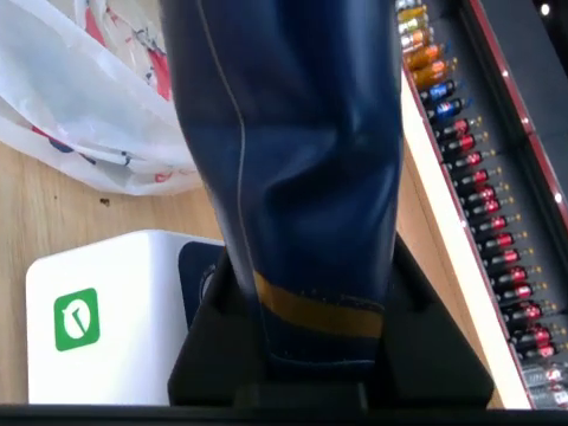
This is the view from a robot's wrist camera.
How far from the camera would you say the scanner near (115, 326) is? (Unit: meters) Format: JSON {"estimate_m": 0.136}
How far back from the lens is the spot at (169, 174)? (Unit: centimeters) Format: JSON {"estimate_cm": 22.5}
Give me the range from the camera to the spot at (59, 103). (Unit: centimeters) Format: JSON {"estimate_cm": 16.6}
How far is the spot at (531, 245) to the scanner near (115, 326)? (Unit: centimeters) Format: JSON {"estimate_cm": 265.8}
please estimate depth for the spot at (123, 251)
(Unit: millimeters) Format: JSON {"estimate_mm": 144}
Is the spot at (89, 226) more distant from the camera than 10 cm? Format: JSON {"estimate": true}
